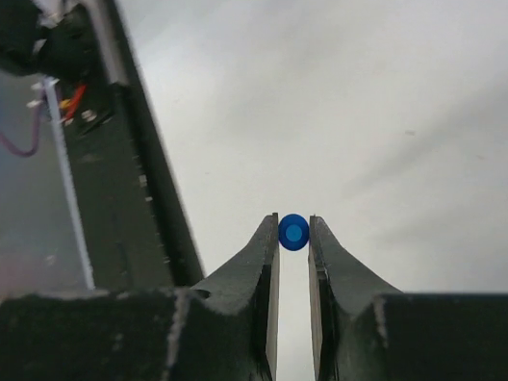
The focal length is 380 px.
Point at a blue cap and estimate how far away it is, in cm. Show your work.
Position in the image: (292, 226)
Opposite edges: (293, 214), (293, 250)
Apparent size = 250 − 214 = 36 px
Real size ≈ 1.4 cm
Distance from the camera = focal length × real size ÷ apparent size = 380 × 1.4 ÷ 36 = 14.8 cm
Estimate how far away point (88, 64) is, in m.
0.506
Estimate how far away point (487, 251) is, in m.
0.283
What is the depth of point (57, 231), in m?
0.508
